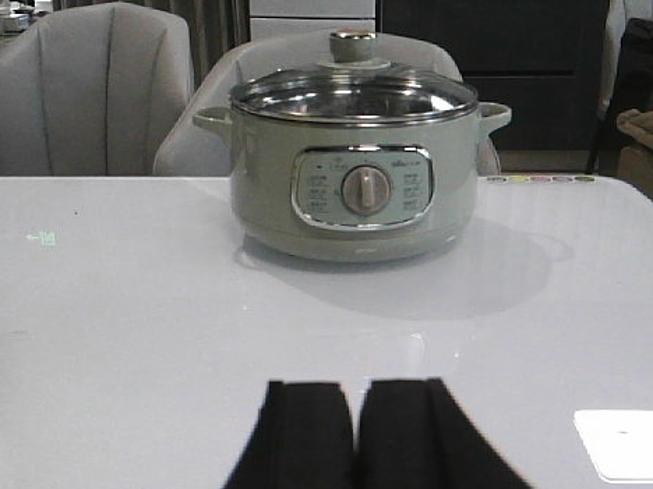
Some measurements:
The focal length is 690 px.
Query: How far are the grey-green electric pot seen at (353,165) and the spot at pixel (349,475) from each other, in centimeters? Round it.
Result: roughly 45 cm
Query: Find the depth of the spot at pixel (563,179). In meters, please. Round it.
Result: roughly 0.88 m
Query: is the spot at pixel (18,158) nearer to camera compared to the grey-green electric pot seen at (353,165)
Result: no
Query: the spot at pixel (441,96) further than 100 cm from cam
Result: no
